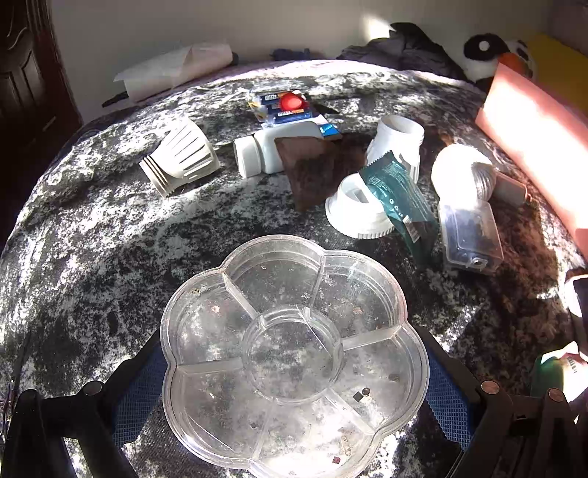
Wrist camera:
How much distance separates the camera from the white lid @ column 353, row 213? Answer: 188 mm
How far is pixel column 395, row 132 from me, looking through this camera? Answer: 192 mm
Hey, which is nearer the camera, the white bottle @ column 265, row 151 or the red cap @ column 285, row 105? Answer: The white bottle
Pixel column 304, row 321 — depth? Answer: 96 mm
The red cap @ column 285, row 105 to the white lid @ column 353, row 213, how far? Answer: 196 mm
I'd like to know the distance between pixel column 456, row 82 and the white bottle @ column 265, row 151. Answer: 632 mm
Okay, how far behind pixel column 373, row 293 does pixel column 271, row 58 sit? Answer: 453 mm
